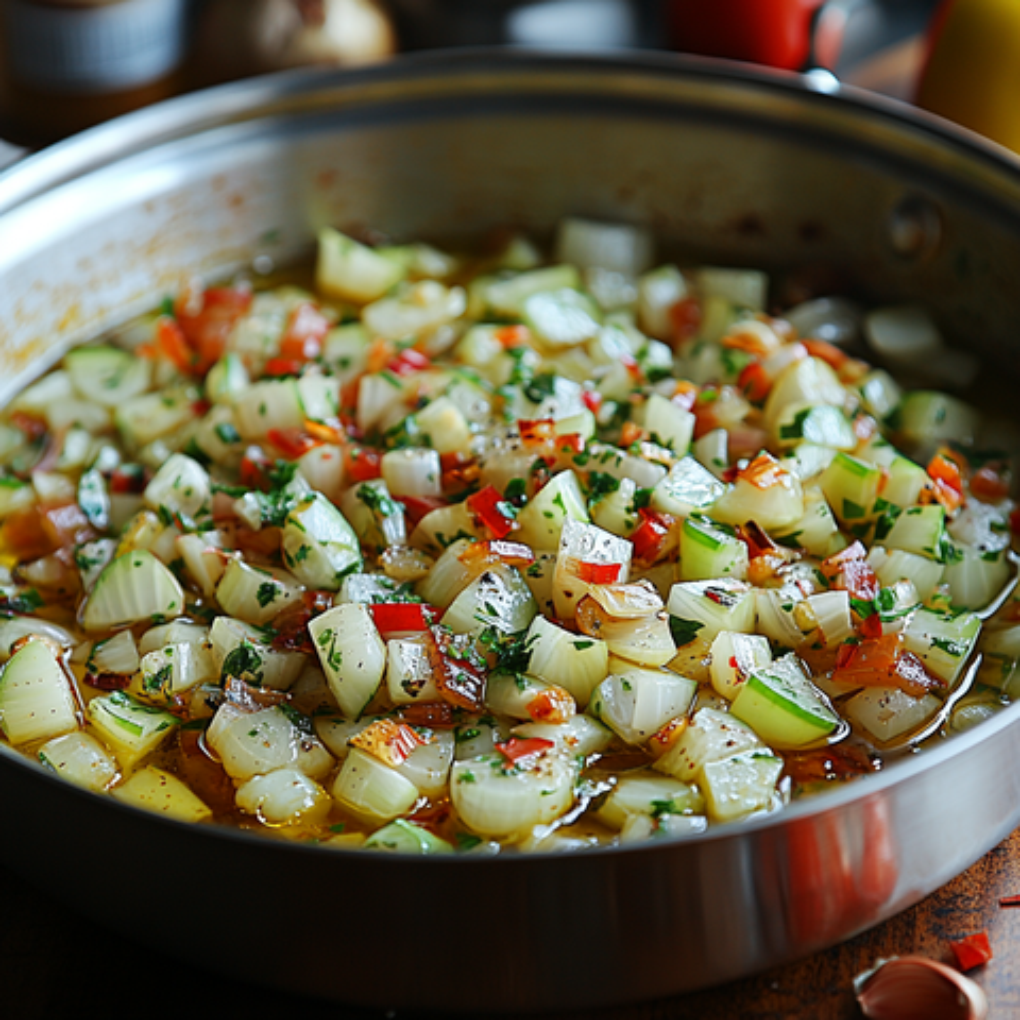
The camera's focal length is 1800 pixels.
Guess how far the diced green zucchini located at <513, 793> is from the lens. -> 40 cm.
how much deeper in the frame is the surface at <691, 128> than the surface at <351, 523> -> 10 cm.
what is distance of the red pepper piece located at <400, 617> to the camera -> 44 cm.
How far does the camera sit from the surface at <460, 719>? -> 43 cm.
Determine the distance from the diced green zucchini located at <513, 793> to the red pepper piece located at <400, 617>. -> 6 cm.
